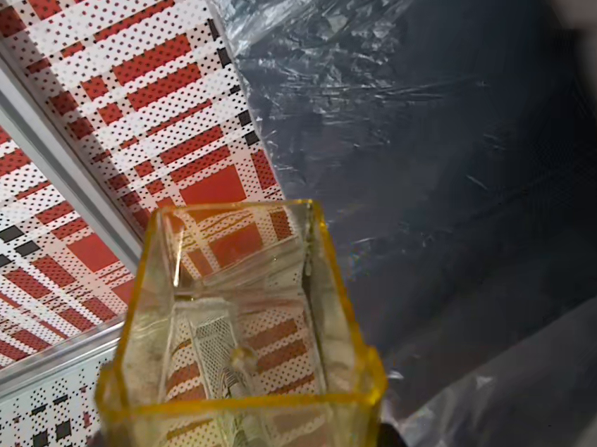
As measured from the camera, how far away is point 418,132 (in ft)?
0.758

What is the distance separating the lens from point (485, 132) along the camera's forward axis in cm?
22.9

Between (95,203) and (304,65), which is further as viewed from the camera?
(95,203)

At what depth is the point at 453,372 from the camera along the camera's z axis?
0.604ft

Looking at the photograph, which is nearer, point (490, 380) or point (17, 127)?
point (490, 380)

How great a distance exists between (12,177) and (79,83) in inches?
4.58

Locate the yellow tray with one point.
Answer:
(240, 336)

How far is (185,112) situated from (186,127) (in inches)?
0.76

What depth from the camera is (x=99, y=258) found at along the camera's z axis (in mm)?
568

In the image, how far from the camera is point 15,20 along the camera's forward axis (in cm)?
32.6

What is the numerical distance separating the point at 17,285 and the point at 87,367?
0.200 metres

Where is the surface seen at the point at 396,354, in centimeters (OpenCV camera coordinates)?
(3.8, 4.9, 20.1)

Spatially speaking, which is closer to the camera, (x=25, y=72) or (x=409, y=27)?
(x=409, y=27)

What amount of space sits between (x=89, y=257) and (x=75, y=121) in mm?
202

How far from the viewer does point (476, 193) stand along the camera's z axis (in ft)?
0.738

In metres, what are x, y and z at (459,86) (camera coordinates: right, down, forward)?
(0.073, -0.060, 0.228)

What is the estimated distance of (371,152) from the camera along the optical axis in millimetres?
234

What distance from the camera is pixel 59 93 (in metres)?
0.385
